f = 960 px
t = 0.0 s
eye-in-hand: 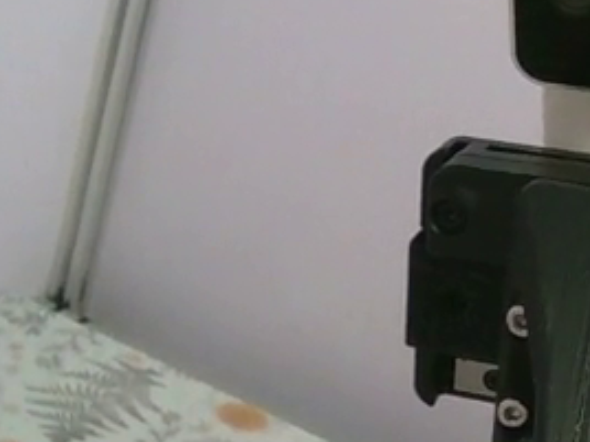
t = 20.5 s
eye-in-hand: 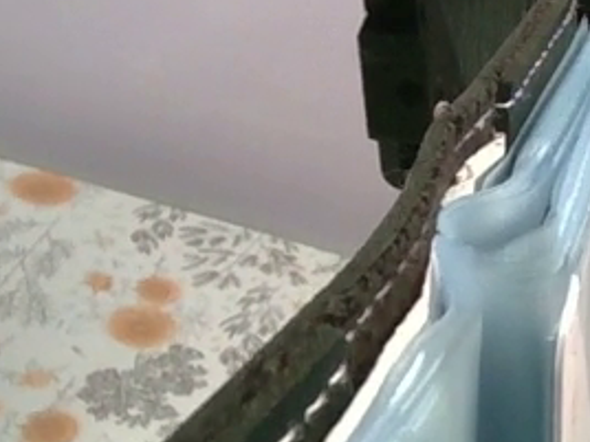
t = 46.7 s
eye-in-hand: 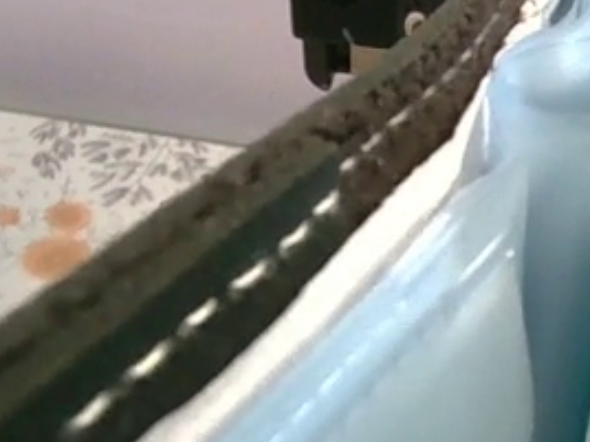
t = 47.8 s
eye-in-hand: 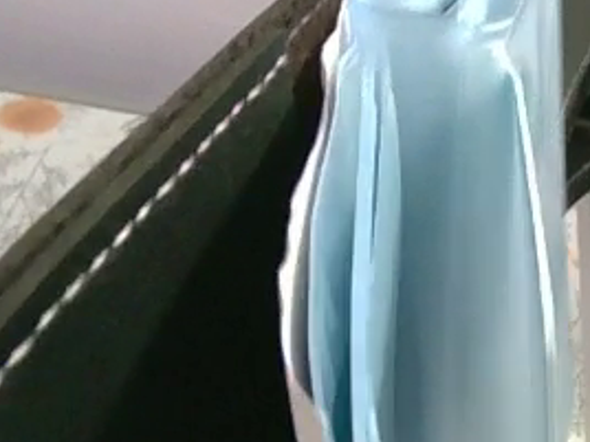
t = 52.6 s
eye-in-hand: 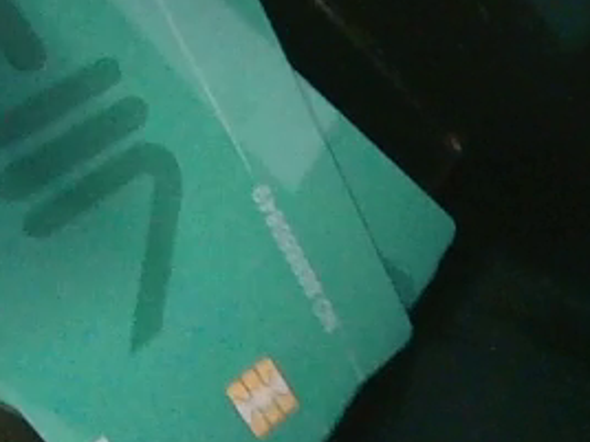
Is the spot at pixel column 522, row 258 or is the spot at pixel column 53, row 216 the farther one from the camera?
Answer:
The spot at pixel column 522, row 258.
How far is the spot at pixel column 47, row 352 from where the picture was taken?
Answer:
13.5 centimetres.
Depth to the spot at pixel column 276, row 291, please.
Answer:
14.8 centimetres.
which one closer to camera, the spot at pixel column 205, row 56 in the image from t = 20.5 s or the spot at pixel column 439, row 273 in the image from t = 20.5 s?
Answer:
The spot at pixel column 439, row 273 in the image from t = 20.5 s.
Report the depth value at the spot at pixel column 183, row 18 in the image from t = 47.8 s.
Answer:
83.4 centimetres.
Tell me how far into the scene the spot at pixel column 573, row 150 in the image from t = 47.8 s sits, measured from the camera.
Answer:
20.0 centimetres.
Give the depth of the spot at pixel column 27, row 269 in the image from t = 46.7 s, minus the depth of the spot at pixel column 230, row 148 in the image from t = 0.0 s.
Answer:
-28.4 centimetres.
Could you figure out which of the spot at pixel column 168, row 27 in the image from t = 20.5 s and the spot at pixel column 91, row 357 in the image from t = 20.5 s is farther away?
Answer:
The spot at pixel column 168, row 27 in the image from t = 20.5 s.
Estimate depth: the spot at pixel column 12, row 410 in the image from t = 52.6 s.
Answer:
13.7 centimetres.
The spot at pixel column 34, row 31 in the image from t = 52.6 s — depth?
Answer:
12.4 centimetres.
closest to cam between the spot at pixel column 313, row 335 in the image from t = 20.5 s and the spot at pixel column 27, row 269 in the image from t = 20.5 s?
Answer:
The spot at pixel column 313, row 335 in the image from t = 20.5 s.
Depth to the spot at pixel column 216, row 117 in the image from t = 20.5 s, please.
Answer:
82.6 centimetres.
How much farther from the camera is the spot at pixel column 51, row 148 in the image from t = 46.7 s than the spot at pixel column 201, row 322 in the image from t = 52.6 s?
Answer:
61.5 centimetres.
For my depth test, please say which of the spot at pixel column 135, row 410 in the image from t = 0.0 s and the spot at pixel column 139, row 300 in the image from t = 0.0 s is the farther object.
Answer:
The spot at pixel column 139, row 300 in the image from t = 0.0 s.
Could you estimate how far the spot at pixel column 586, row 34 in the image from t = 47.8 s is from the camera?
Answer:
17.0 centimetres.
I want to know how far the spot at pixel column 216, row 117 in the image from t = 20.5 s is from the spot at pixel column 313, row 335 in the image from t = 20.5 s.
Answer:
77.4 centimetres.
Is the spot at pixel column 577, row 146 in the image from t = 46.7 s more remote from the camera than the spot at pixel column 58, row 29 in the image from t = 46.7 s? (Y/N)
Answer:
N.
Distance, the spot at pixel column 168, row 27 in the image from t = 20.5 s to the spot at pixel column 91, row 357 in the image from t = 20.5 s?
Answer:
29.2 centimetres.
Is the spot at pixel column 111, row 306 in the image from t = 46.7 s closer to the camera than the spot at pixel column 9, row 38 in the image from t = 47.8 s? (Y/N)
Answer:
Y.
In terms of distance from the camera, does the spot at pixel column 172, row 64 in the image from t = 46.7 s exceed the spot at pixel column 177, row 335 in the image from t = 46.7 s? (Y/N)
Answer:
Y.
